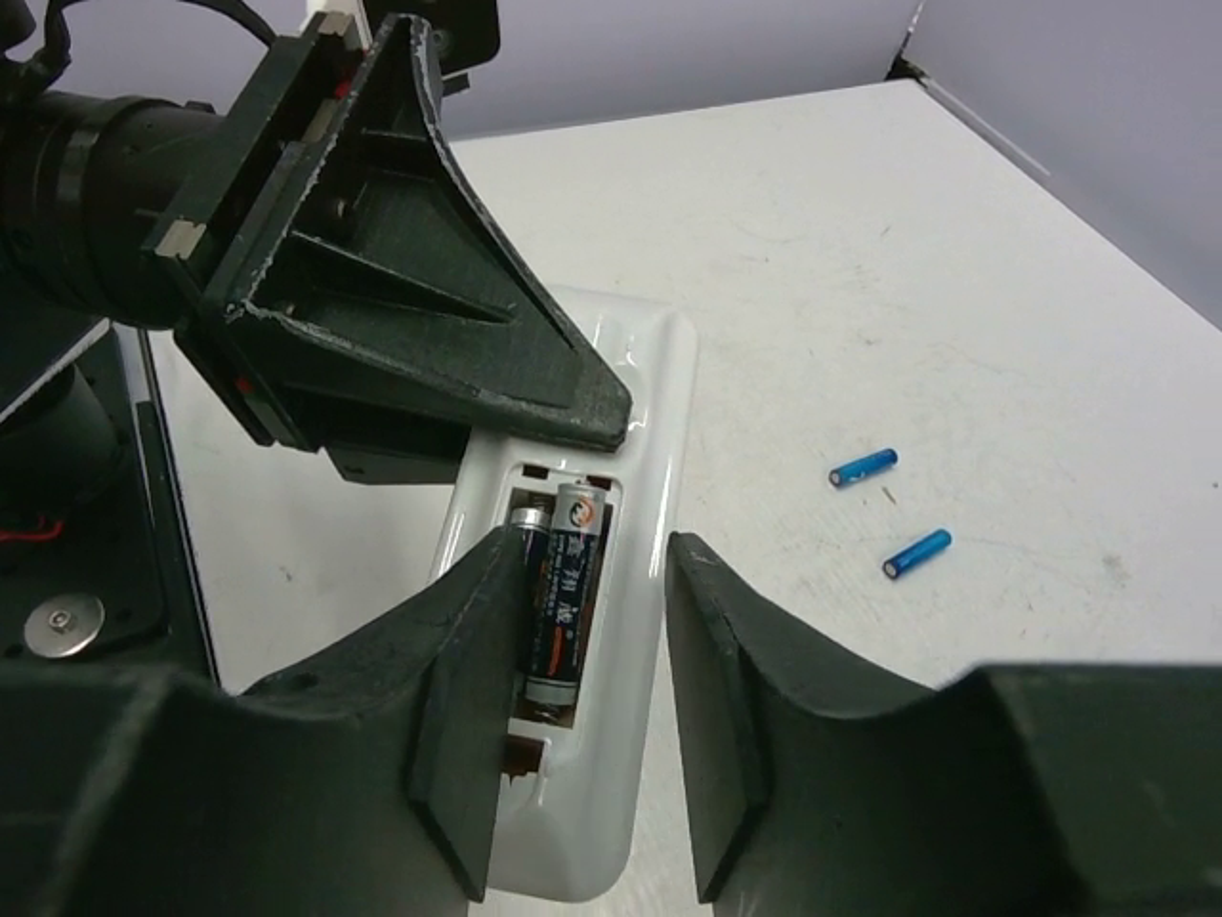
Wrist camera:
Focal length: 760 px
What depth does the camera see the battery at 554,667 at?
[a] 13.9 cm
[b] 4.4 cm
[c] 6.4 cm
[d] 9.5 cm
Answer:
a
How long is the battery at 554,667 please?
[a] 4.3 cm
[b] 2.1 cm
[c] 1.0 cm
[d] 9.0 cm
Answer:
a
